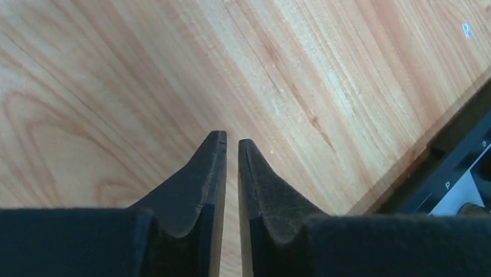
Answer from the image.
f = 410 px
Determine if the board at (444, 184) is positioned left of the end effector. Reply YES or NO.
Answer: NO.
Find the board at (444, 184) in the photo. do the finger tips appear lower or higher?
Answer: In the photo, the finger tips appear higher than the board at (444, 184).
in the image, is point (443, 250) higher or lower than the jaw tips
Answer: Point (443, 250) is lower in the image.
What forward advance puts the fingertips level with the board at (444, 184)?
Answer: 1.7 cm ahead.
